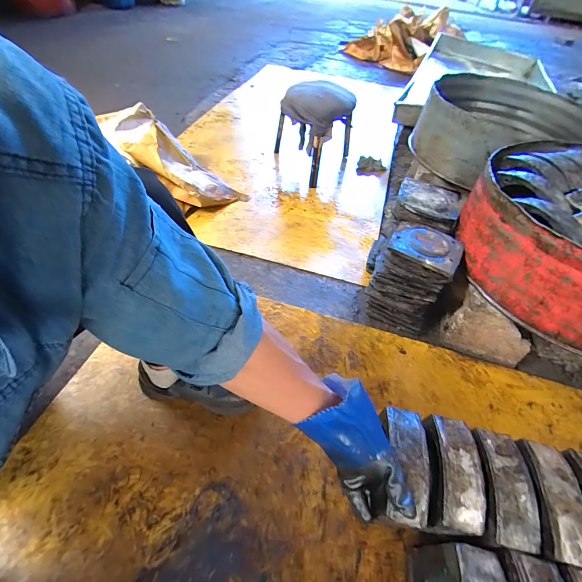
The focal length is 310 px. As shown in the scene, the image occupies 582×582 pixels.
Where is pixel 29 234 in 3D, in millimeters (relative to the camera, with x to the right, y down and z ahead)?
(-155, -33, 185)

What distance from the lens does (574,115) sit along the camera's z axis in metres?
1.054

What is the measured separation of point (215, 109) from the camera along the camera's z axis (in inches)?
62.25

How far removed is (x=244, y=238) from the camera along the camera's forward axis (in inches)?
42.46

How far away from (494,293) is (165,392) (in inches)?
28.96

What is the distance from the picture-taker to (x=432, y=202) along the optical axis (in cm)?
80.2

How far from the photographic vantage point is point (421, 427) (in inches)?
20.70

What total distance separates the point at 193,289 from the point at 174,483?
49.7 centimetres

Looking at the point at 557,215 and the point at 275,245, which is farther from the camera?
the point at 275,245

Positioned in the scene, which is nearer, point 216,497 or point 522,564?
point 522,564

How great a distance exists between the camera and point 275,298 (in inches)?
35.83

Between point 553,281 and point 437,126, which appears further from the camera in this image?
point 437,126

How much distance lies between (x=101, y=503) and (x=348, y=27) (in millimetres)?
2312

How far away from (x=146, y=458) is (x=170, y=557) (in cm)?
17.4

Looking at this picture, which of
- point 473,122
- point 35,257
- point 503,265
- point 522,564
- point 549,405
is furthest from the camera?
point 473,122

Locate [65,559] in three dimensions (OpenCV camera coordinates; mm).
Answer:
(-376, 448, 519)

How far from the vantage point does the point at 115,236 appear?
22.6cm

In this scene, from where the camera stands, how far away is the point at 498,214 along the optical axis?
2.079 feet

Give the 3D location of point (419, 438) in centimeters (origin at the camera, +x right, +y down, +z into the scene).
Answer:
(20.9, 24.0, 50.7)

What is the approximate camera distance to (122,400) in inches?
27.36

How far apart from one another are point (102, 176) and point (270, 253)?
833 mm

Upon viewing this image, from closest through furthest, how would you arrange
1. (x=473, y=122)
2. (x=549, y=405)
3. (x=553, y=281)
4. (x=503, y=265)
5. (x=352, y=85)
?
(x=553, y=281), (x=503, y=265), (x=549, y=405), (x=473, y=122), (x=352, y=85)

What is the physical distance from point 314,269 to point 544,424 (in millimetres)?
699
